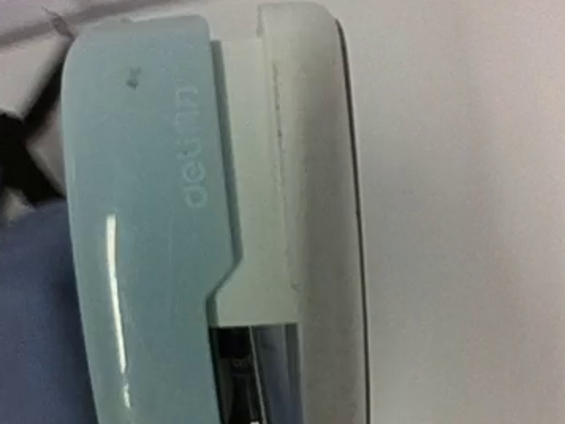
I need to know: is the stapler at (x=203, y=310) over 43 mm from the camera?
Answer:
yes
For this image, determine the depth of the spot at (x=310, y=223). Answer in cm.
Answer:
6.7 cm.
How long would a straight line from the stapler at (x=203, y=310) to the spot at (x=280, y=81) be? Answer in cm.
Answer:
Around 3.0 cm.
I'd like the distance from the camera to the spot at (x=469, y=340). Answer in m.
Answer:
About 0.282 m.
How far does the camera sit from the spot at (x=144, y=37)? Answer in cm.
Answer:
About 6.7 cm.
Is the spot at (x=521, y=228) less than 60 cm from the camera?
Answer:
yes
